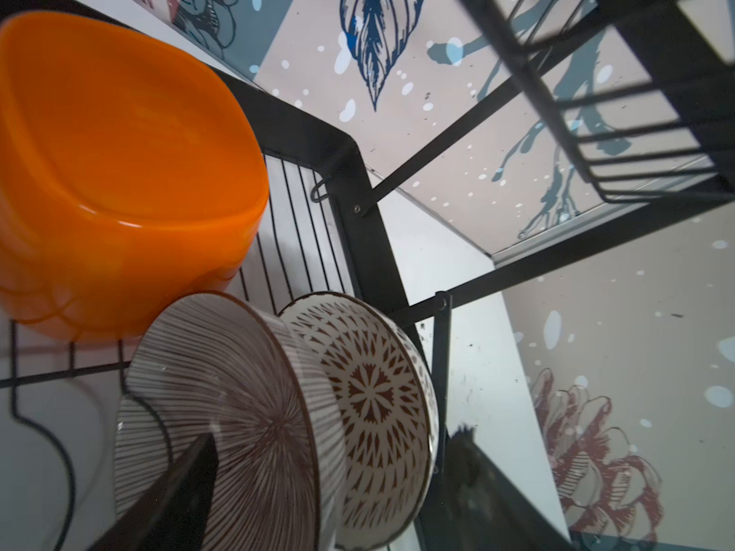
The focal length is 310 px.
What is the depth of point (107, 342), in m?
0.155
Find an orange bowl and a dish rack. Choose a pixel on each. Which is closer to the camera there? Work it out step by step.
Orange bowl: pixel (116, 180), depth: about 9.8 cm
Dish rack: pixel (313, 152), depth: about 29.2 cm
Depths: 9.8 < 29.2
Answer: orange bowl
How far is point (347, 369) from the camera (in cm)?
17.4
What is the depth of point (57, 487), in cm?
12.8
